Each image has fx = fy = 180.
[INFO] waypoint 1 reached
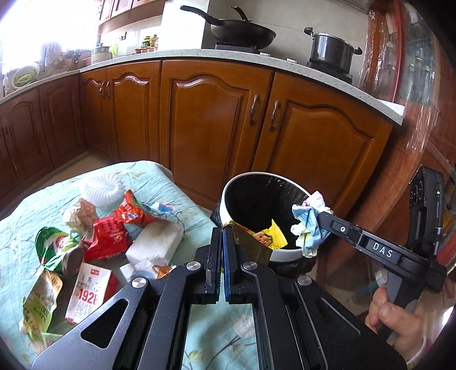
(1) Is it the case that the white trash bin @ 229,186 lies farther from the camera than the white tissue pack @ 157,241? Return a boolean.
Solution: True
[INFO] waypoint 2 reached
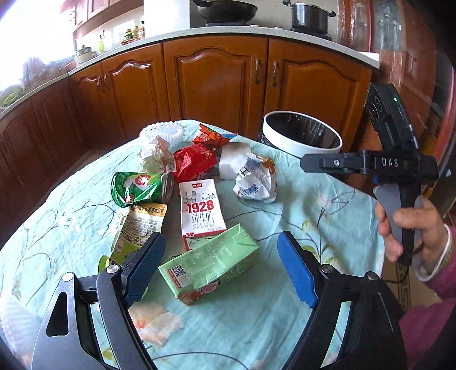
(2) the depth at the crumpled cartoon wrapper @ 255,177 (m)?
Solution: About 0.211 m
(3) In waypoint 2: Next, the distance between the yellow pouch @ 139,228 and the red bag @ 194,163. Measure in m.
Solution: About 0.114 m
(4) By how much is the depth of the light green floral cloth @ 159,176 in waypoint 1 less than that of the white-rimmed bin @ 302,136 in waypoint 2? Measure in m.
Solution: 0.097 m
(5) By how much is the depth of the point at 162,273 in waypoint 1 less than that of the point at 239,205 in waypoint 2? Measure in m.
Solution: 0.080 m
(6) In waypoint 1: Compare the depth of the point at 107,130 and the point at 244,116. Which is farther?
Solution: The point at 107,130
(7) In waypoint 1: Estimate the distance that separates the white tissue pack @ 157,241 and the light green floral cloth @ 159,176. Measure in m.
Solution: About 0.181 m
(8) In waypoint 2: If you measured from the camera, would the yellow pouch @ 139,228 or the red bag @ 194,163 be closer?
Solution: The yellow pouch
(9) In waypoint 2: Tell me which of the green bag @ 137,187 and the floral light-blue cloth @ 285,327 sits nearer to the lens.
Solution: The floral light-blue cloth
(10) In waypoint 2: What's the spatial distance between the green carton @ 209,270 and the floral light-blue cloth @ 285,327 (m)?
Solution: About 0.098 m
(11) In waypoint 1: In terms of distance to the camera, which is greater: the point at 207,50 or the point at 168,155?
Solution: The point at 168,155
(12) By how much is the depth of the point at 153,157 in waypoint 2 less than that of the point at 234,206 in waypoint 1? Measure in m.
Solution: 0.117 m
